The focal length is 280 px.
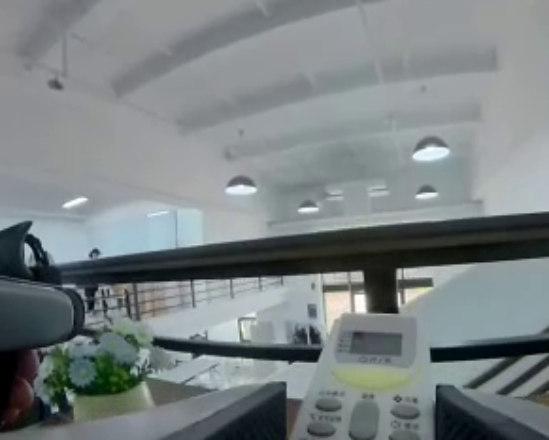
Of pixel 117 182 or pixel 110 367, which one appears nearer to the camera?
pixel 110 367

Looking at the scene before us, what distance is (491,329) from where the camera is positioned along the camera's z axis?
139.7 cm

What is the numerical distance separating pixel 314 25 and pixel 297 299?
22.890 ft

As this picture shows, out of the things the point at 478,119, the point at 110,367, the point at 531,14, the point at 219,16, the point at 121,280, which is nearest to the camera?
the point at 110,367

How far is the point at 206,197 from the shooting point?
6567 millimetres

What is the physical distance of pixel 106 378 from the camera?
13.78 inches

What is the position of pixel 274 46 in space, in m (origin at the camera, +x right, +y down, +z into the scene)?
(-0.093, -2.259, 3.550)

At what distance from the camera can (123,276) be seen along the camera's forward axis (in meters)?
0.784

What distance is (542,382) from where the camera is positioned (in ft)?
3.652

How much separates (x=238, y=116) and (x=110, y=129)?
2150mm

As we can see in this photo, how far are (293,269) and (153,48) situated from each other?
13.668 feet

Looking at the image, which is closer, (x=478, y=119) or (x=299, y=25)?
(x=299, y=25)

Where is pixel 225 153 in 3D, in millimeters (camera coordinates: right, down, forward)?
(-1136, -1494, 6678)

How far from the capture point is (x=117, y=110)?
4.624 m

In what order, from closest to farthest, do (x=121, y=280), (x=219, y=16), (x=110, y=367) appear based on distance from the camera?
(x=110, y=367) < (x=121, y=280) < (x=219, y=16)

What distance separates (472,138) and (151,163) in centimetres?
639.2

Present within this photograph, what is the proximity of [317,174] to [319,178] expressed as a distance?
148 millimetres

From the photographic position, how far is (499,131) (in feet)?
11.236

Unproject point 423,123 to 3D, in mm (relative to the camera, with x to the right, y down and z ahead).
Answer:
(2647, -1856, 4681)

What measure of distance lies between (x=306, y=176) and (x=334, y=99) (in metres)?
2.872

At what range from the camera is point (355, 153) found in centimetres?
616.5

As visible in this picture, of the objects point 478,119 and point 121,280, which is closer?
point 121,280

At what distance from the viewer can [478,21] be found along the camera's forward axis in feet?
8.296
